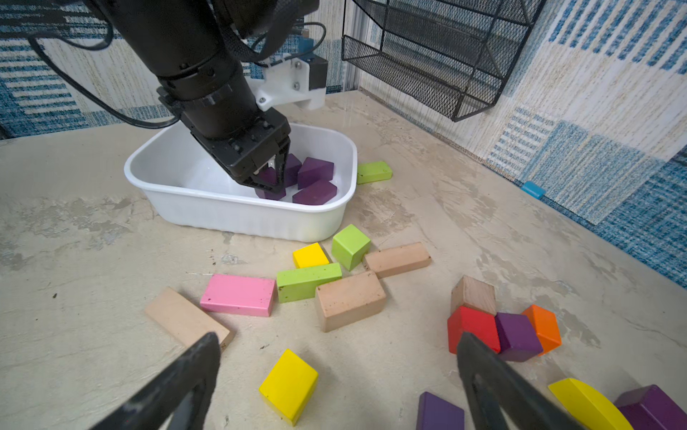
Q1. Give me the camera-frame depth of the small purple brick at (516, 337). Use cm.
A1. 20.8 cm.

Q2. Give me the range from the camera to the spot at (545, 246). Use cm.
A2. 32.9 cm.

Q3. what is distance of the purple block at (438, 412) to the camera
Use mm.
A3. 177 mm.

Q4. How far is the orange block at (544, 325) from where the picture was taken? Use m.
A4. 0.218 m.

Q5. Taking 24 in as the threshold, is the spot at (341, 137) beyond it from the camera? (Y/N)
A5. N.

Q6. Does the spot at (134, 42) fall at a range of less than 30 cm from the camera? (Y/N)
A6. Y.

